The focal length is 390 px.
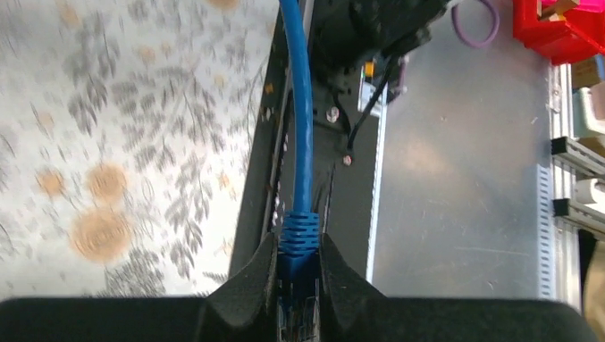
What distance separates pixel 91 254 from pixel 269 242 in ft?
0.751

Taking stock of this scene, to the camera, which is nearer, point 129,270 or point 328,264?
point 328,264

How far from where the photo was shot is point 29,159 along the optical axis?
0.941 ft

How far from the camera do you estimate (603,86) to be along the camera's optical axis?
1946 mm

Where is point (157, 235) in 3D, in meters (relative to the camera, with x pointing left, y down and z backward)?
(0.122, 0.054, -0.322)

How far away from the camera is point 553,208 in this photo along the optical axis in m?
0.639

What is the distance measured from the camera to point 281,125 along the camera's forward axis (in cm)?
40.5

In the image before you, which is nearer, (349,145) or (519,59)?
(349,145)

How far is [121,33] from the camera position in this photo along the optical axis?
33.8cm

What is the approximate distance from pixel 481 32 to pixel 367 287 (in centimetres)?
64.2

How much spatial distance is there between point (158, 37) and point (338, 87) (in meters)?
0.187

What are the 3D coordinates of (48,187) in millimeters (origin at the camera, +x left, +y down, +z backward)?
(191, 12, -290)

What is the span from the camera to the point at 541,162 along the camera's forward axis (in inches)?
25.44

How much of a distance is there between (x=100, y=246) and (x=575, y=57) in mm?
796

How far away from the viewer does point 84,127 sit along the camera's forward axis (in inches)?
12.20

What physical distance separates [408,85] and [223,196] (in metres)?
0.294

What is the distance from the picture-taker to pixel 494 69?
2.031ft

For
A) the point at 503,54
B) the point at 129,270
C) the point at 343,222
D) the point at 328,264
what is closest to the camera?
the point at 328,264

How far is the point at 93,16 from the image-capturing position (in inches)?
12.96

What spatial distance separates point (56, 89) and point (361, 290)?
1.028 ft

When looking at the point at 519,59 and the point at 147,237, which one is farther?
the point at 519,59

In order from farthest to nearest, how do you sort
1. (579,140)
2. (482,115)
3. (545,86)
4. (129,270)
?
(579,140)
(545,86)
(482,115)
(129,270)

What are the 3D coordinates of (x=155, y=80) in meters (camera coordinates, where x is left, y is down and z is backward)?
(0.131, -0.080, -0.345)
